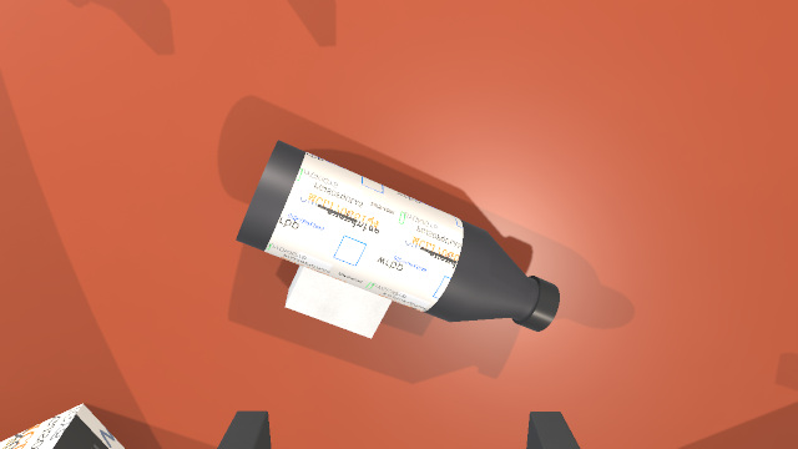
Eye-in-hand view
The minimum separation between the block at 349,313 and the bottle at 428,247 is 0.005 meters.
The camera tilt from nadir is 23°.
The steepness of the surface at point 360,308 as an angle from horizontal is 0°.
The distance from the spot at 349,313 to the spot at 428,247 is 0.075 meters.
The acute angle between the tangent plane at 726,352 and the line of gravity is 90°.
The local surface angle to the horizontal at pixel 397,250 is 18°.
